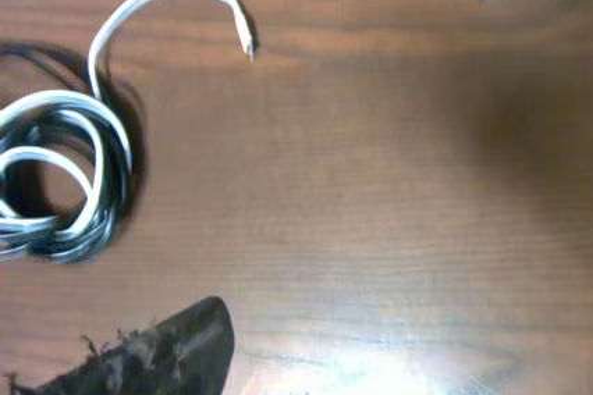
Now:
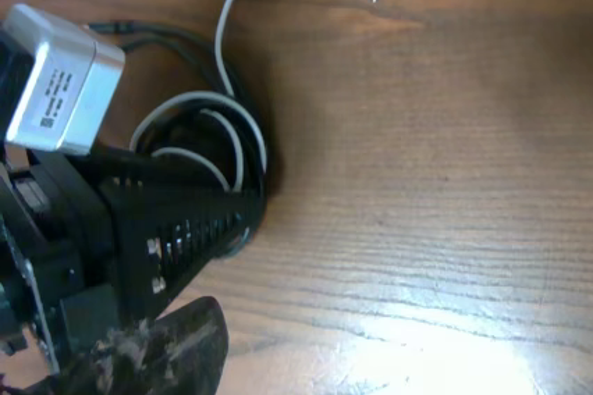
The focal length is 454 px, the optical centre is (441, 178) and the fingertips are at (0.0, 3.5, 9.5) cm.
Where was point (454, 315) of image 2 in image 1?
[350, 324]
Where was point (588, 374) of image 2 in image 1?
[475, 369]
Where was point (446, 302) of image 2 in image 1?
[341, 313]
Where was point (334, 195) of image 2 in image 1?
[231, 216]
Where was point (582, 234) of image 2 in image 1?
[463, 238]
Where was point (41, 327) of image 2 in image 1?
out of view
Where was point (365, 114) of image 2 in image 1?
[262, 140]
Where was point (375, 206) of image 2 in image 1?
[272, 225]
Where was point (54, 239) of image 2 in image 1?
out of view
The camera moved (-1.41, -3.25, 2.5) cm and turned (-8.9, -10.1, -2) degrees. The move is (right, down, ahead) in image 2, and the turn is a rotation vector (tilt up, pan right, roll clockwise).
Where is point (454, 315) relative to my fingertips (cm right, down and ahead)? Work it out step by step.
In image 1: (350, 324)
Lens distortion: small
Corrected for the turn = (350, 324) rotated by (8.9, 10.1, 2) degrees = (430, 245)
Disparity in y = 245 − 315 = -70 px
Pixels from centre = 245 − 178 = 67 px
Depth = (focal length × move down − pixels from centre × move ahead) / disparity = (454 × (-3.25) − 67 × 2.5) / (-70) = (-1475.5 − 167.5) / (-70) = -1643 / (-70) = 23.5 cm
Right of the camera = (x − centre x) × depth / focal length = (454 − 441) × 23.5 / 454 = 0.7 cm
Down from the camera = (y − centre y) × depth / focal length = (315 − 178) × 23.5 / 454 = 7.1 cm
From the fingertips = (right, down, depth) − fingertips = (0.7, 7.1, 23.5) − (0.0, 3.5, 9.5) = (0.7, 3.6, 14.0) cm
Between the fingers? no
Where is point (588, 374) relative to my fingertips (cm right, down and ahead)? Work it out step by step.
In image 1: (475, 369)
Lens distortion: small
Corrected for the turn = (475, 369) rotated by (8.9, 10.1, 2) degrees = (548, 297)
Disparity in y = 297 − 374 = -77 px
Pixels from centre = 297 − 178 = 119 px
Depth = (focal length × move down − pixels from centre × move ahead) / disparity = (454 × (-3.25) − 119 × 2.5) / (-77) = (-1475.5 − 297.5) / (-77) = -1773 / (-77) = 23.0 cm
Right of the camera = (x − centre x) × depth / focal length = (588 − 441) × 23.0 / 454 = 7.4 cm
Down from the camera = (y − centre y) × depth / focal length = (374 − 178) × 23.0 / 454 = 9.9 cm
From the fingertips = (right, down, depth) − fingertips = (7.4, 9.9, 23.0) − (0.0, 3.5, 9.5) = (7.4, 6.4, 13.5) cm
Between the fingers? no
